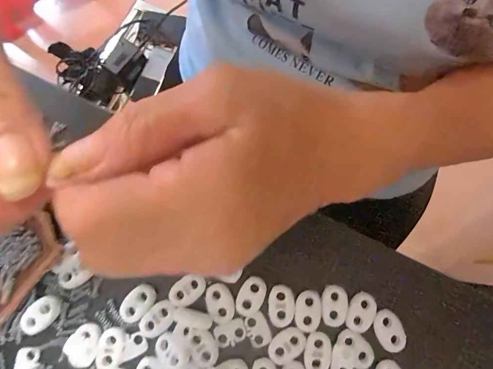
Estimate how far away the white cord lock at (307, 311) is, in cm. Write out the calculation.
Endpoints: (307, 290), (307, 333)
Physical size ~ 2.5 cm
Size in the image = 333 - 290 = 43 px
Focal length ~ 320 px
Depth = focal length * physical size / size in the image = 320 * 2.5 / 43 = 18.6 cm
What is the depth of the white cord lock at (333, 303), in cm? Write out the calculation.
Endpoints: (334, 285), (335, 327)
Physical size ~ 2.5 cm
Size in the image = sqrt((335 - 334)**2 + (327 - 285)**2) = 42 px
Depth = focal length * physical size / size in the image = 320 * 2.5 / 42 = 19.0 cm
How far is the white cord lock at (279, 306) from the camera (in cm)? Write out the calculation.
Endpoints: (281, 284), (281, 327)
Physical size ~ 2.5 cm
Size in the image = 327 - 284 = 43 px
Depth = focal length * physical size / size in the image = 320 * 2.5 / 43 = 18.6 cm
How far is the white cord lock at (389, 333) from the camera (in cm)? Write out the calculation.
Endpoints: (381, 309), (397, 352)
Physical size ~ 2.6 cm
Size in the image = sqrt((397 - 381)**2 + (352 - 309)**2) = 46 px
Depth = focal length * physical size / size in the image = 320 * 2.6 / 46 = 18.1 cm
